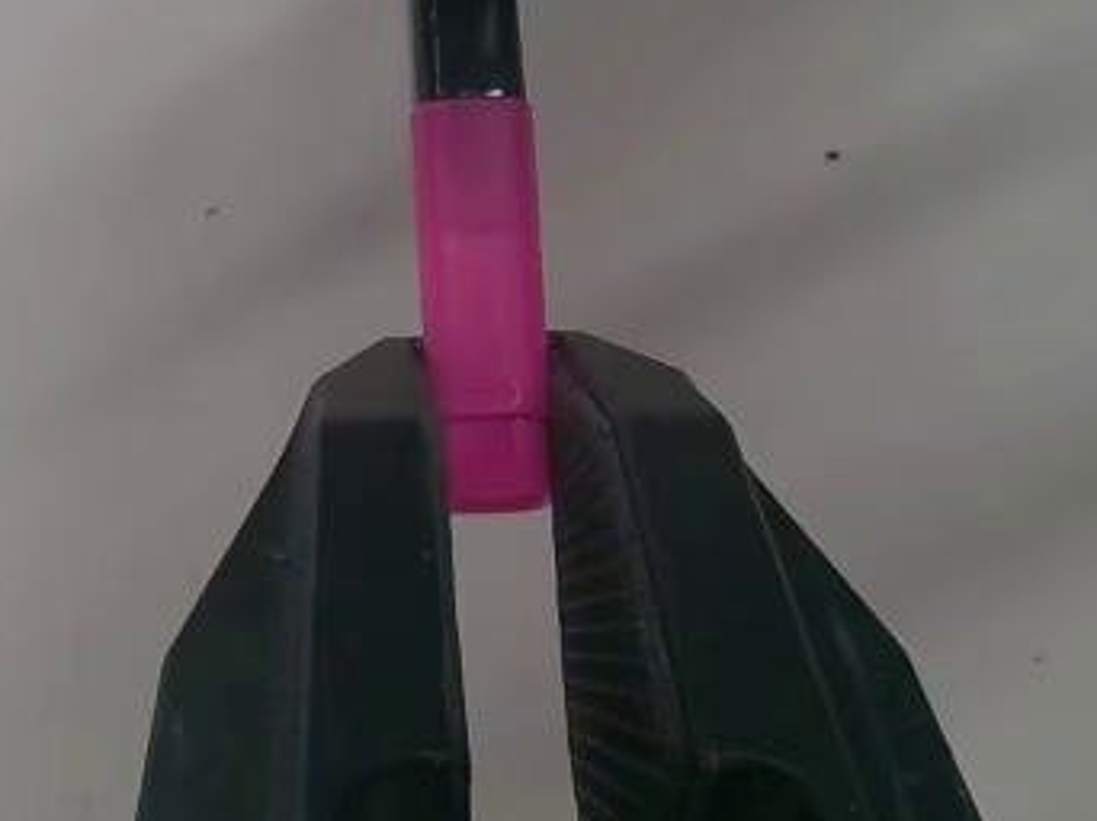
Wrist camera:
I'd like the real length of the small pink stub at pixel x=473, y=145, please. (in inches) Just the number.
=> 1.3
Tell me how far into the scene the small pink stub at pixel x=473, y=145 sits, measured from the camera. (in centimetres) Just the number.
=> 10.2
